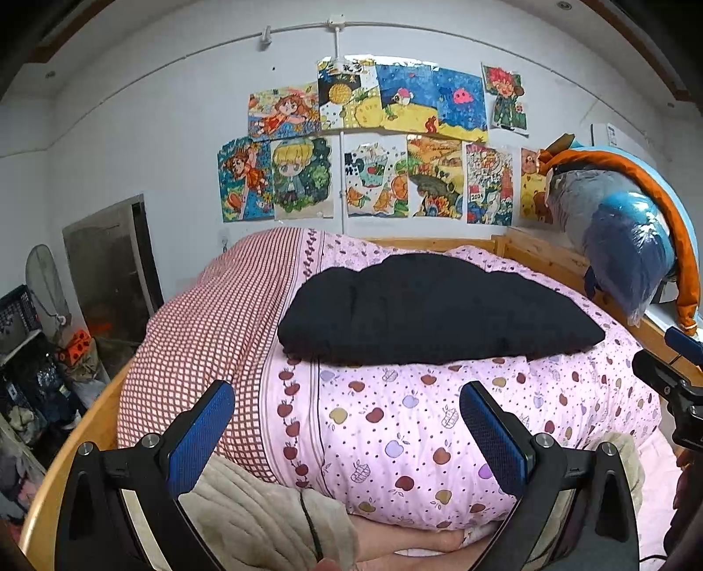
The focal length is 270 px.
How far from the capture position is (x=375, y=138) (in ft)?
3.20

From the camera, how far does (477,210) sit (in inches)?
43.36

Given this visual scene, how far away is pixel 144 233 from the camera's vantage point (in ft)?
3.56

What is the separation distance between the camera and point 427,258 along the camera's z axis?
1.601 feet

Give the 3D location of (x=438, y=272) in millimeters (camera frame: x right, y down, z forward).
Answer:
(148, -53, 419)

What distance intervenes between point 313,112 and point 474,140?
71.8 cm

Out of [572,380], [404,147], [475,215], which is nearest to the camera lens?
[572,380]

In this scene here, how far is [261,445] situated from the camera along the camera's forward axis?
270 millimetres

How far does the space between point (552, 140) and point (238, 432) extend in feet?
5.61

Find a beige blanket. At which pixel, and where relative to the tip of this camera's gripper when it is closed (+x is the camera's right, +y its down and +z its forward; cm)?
(264, 518), offset (-8.0, 17.1, 6.0)

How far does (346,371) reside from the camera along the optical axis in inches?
13.48

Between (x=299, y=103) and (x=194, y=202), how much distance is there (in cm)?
66.0

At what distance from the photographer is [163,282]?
4.032 ft

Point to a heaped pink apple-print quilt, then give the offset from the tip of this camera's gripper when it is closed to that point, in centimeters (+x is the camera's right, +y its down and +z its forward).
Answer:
(396, 417), offset (5.3, 8.8, 14.3)

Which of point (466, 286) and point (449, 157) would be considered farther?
point (449, 157)

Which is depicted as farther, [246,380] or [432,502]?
[246,380]

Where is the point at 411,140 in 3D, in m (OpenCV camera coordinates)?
(0.274, -0.700, 0.978)

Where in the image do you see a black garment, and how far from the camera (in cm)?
[435, 312], 32.9 cm

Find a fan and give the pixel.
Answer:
(44, 290)

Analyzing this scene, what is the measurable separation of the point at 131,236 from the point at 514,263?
1.71 m

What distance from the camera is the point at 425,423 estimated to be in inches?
10.44
